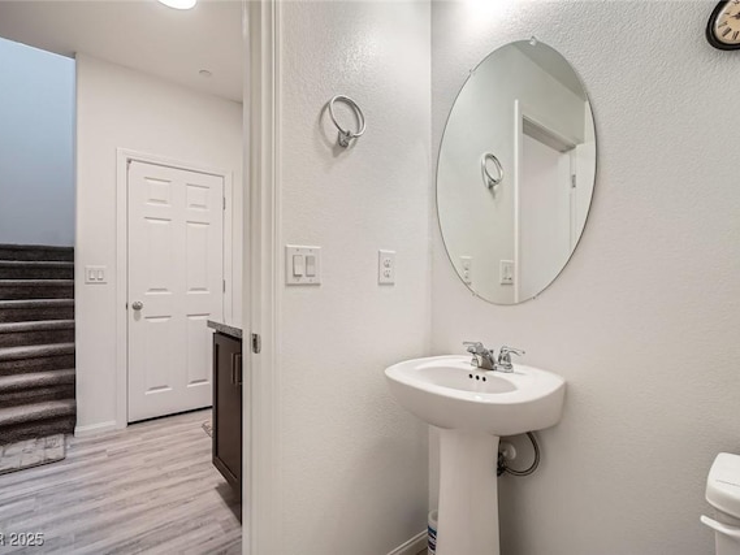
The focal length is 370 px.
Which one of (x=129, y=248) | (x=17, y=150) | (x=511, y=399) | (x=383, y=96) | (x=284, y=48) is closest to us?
(x=511, y=399)

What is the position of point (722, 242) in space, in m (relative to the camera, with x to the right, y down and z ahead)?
(0.89, -0.09, 0.88)

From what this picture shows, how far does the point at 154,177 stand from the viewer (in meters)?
2.93

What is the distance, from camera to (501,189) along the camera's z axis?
1.39 m

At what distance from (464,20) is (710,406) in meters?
1.55

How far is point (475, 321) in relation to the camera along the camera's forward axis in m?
1.41

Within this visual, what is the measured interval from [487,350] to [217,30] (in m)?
2.54

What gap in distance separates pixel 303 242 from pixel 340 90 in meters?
0.55

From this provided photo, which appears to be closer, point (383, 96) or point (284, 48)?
point (284, 48)

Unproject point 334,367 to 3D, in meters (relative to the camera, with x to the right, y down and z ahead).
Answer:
(-0.12, 0.30, 1.25)

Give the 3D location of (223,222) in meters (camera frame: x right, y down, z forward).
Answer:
(-1.28, -0.48, 3.27)

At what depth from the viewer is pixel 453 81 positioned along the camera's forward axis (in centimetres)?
150

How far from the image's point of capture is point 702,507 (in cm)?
91

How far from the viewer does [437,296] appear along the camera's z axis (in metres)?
1.55

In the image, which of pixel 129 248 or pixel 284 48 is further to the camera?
pixel 129 248

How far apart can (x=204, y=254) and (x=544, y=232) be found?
2.78 metres

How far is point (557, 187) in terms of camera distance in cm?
122

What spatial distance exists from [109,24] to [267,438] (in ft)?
8.88

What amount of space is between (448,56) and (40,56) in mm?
4993

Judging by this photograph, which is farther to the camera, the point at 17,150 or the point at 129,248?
the point at 17,150

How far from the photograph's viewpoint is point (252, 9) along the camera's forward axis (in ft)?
3.67

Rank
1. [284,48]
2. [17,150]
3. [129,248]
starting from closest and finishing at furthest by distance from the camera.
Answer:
[284,48], [129,248], [17,150]

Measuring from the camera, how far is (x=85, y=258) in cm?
265
